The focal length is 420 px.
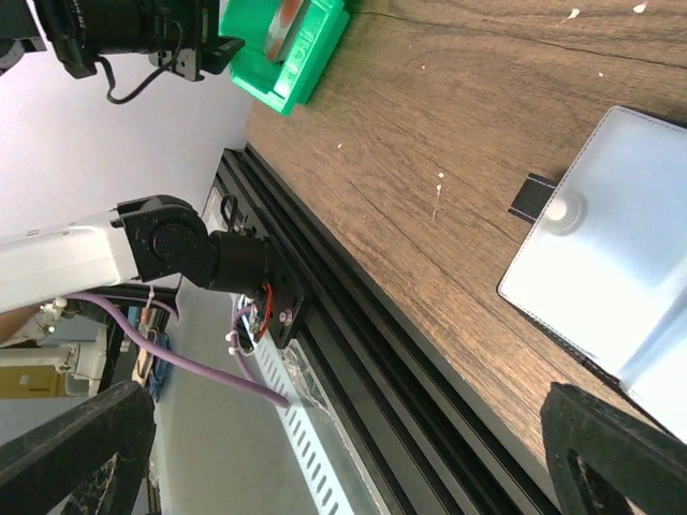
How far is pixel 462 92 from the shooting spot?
0.273 meters

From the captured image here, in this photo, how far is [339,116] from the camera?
0.397 metres

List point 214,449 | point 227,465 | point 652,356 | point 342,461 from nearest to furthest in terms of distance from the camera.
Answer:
1. point 652,356
2. point 342,461
3. point 227,465
4. point 214,449

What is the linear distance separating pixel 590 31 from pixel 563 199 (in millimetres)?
96

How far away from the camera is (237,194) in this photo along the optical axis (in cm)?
57.6

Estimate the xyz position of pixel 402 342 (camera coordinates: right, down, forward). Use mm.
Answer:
(42, 59, 290)

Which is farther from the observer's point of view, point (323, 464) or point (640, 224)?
point (323, 464)

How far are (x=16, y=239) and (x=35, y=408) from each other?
378.1 cm

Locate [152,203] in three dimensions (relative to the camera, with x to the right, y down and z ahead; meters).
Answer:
(-0.171, -0.049, 0.378)

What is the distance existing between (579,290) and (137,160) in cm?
64.0

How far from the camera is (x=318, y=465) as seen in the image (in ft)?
1.086

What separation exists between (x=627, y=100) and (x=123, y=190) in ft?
2.176

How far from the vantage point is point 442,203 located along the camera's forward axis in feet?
0.891

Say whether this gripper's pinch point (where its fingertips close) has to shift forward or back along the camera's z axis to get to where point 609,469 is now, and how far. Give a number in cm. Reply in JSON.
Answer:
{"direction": "back", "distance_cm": 2.3}

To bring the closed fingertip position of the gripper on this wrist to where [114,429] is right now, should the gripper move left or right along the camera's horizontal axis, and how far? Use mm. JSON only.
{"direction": "left", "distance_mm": 45}

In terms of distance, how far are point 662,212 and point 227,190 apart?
56.4 cm

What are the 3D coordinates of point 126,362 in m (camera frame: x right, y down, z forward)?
(-0.628, 0.305, 1.212)

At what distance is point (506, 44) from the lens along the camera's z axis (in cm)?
25.0

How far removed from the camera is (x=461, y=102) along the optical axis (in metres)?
0.273

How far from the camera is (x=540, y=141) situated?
0.727 ft

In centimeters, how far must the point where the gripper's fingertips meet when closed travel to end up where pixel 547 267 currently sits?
13.5

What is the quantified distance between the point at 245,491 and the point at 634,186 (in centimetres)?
43.1

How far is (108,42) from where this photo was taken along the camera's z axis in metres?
0.325

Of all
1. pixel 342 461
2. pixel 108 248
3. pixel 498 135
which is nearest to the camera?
pixel 498 135

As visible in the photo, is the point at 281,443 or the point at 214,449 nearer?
the point at 281,443

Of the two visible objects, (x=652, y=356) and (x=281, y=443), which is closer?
(x=652, y=356)

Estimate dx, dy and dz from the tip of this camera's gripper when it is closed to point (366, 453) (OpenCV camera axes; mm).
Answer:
(16, 101, 193)
